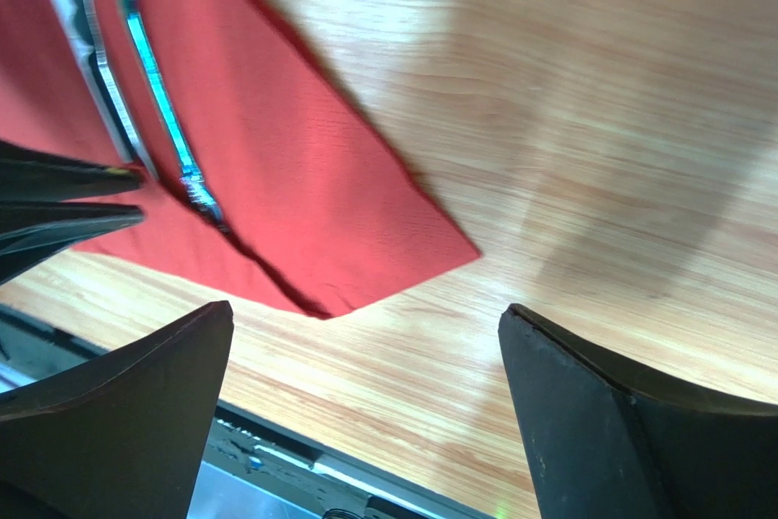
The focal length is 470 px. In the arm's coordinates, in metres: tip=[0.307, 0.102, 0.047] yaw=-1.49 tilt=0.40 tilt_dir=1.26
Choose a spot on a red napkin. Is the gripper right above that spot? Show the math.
Red napkin: at (346, 235)
Going straight down, the gripper lands at: (396, 245)
Gap right in the image ≈ -0.020 m
Gap up in the image ≈ 0.000 m
Image right, in the arm's axes = (cos(yaw), sin(yaw)) = (cos(-1.49), sin(-1.49)) = (0.081, -0.997)
Image up, in the arm's axes = (-sin(yaw), cos(yaw)) = (0.997, 0.081)
Move = gap right · image right + gap up · image up = -0.020 · (0.081, -0.997) + 0.000 · (0.997, 0.081) = (-0.002, 0.020) m
New position = tip + move = (0.307, 0.102) + (-0.002, 0.020) = (0.305, 0.122) m
Distance to move = √((-0.002)² + 0.020²) = 0.02010 m
Lined up (within 0.02 m)? 0.02010 ≥ 0.02, so no
